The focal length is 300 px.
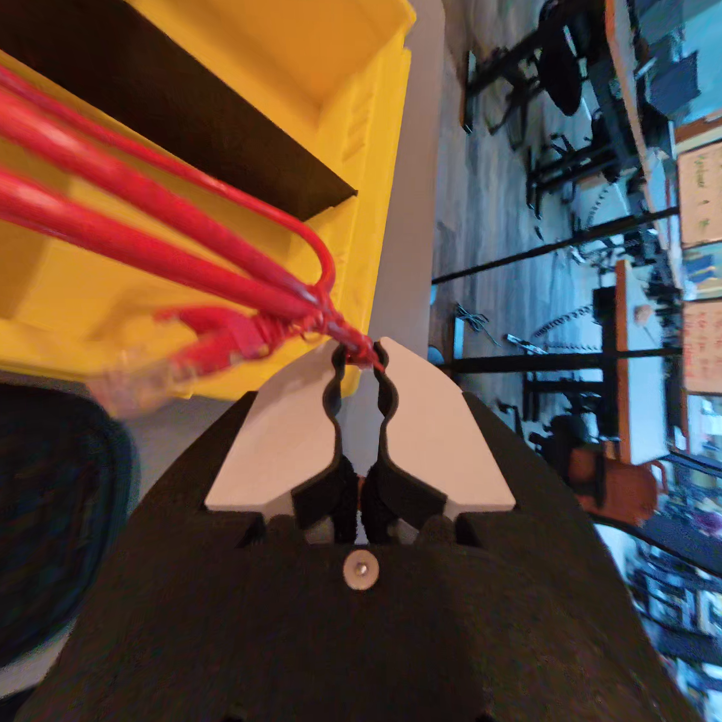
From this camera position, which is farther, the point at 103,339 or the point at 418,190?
the point at 418,190

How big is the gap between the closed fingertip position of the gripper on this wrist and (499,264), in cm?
129.2

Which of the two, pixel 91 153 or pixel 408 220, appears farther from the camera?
pixel 408 220

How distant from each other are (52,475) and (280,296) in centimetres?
16.5

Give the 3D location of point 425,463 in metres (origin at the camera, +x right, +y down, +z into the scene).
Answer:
(0.015, 0.025, 0.073)

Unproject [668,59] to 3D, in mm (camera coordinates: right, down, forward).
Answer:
(3421, -3354, 3367)

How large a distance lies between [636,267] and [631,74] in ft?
10.032

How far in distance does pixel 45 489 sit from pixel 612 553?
5.182m

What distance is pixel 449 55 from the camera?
186.0 cm

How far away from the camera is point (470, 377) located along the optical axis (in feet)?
5.939

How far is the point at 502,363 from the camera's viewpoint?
1.437 m

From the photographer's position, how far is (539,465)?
0.072m

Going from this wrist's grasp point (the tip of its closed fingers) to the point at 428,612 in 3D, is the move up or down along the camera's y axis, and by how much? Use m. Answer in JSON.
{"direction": "down", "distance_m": 0.046}

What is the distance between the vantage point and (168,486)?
2.63 inches

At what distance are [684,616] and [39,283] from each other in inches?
191.80

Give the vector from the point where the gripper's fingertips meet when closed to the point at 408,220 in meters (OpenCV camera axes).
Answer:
(0.059, -0.164, 0.226)

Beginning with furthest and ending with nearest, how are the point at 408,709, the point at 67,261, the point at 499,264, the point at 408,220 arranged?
the point at 499,264
the point at 408,220
the point at 67,261
the point at 408,709

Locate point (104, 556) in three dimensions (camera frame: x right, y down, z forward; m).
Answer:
(-0.136, 0.103, 0.160)

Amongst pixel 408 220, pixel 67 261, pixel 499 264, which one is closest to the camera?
pixel 67 261

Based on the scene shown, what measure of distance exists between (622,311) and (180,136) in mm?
1423

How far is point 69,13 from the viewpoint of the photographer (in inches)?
5.16

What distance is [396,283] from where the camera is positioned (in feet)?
1.141

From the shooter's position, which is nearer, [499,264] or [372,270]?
[372,270]

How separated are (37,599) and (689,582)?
4791 millimetres

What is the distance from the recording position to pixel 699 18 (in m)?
3.115

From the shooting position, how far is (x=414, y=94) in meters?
0.391

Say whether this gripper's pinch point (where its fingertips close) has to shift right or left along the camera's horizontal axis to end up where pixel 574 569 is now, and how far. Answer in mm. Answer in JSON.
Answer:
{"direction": "right", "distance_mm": 38}
